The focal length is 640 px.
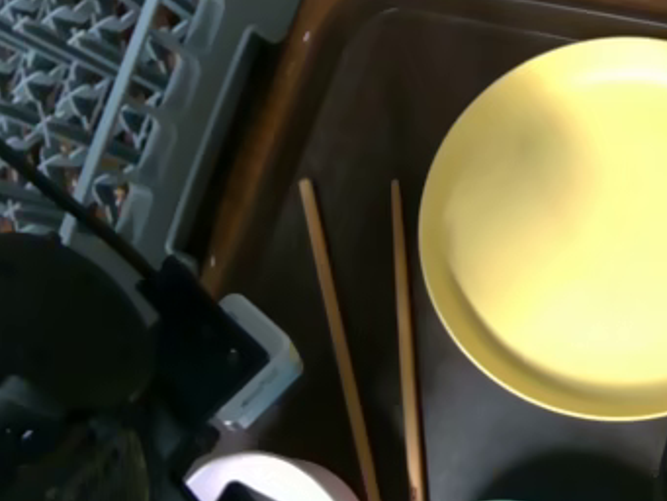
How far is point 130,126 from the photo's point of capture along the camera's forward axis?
35.5 centimetres

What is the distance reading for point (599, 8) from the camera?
331mm

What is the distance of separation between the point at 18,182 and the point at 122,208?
17.1cm

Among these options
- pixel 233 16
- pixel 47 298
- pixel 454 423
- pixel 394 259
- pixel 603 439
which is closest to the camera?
pixel 47 298

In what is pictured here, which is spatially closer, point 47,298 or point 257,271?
point 47,298

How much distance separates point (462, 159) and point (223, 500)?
0.204 metres

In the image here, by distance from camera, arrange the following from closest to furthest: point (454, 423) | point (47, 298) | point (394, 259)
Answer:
point (47, 298) → point (454, 423) → point (394, 259)

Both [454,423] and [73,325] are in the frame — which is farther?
[454,423]

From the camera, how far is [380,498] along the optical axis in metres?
0.339

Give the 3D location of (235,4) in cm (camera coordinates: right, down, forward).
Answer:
(-5.7, -14.6, 38.4)

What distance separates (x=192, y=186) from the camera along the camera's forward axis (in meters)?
0.396

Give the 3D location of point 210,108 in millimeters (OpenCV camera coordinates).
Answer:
(-73, -85, 391)

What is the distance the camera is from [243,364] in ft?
0.811

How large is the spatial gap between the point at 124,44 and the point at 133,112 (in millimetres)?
145

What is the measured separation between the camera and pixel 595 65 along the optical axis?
31.2 cm

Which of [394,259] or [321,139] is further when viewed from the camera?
[321,139]

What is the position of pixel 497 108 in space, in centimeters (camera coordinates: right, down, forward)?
(8.8, -7.5, 33.1)

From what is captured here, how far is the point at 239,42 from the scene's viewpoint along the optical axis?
0.396m

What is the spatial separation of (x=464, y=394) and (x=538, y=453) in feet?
0.154

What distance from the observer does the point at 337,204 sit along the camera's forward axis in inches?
15.09

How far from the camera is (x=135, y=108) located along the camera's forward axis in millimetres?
353

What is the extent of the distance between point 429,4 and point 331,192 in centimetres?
12.7

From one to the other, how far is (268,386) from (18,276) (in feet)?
0.386
